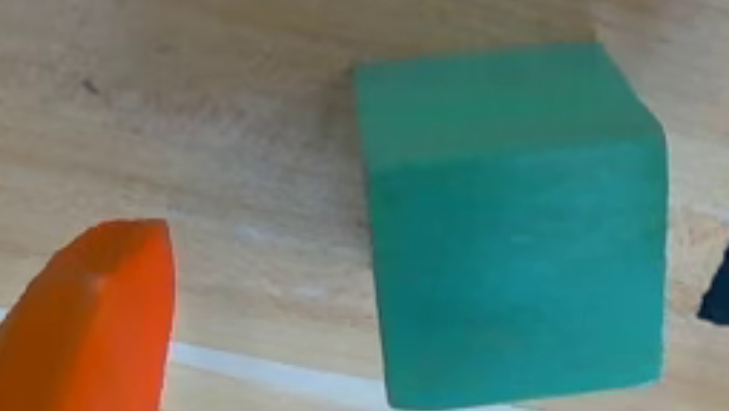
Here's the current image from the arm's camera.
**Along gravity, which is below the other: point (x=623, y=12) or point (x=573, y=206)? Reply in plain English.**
It's point (x=623, y=12).

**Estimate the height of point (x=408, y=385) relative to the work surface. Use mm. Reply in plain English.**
Its height is 41mm.

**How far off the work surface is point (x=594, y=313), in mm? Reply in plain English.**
Its height is 41mm.

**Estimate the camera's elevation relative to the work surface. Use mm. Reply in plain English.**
The camera is at 172mm.

